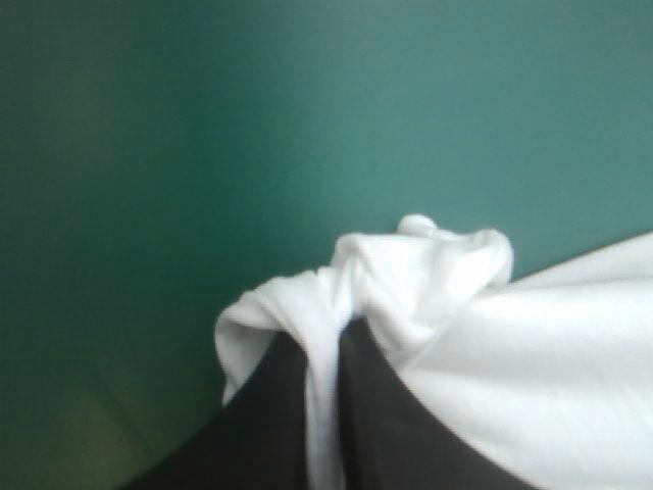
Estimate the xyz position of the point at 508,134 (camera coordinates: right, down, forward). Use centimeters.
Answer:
(6.0, -2.7, 16.3)

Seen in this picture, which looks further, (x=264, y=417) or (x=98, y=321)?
(x=98, y=321)

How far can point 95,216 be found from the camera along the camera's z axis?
0.17m

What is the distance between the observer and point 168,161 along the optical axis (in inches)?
6.55

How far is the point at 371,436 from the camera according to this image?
0.231 ft

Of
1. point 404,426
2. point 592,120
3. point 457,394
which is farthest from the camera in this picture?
point 592,120

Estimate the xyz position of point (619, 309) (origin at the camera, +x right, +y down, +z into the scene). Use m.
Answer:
(0.079, 0.024, 0.136)

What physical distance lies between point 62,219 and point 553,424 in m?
0.16

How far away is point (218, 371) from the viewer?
0.16 metres

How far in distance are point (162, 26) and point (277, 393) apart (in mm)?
139

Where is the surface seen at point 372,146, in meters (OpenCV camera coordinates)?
(0.016, -0.024, 0.164)

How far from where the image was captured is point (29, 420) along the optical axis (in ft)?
0.52

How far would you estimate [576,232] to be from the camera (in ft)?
0.52

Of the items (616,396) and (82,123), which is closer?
(616,396)

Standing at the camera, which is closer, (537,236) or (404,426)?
(404,426)

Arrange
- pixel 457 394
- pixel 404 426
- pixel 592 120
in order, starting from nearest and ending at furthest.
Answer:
pixel 404 426 → pixel 457 394 → pixel 592 120

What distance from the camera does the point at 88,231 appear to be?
16.5 cm

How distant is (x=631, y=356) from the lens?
0.13 meters

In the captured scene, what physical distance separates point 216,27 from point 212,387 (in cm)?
11.8

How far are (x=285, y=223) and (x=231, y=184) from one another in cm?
2.2

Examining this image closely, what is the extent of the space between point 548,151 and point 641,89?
1.43 inches

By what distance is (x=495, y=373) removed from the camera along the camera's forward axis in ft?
0.44

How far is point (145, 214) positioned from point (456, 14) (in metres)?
0.12
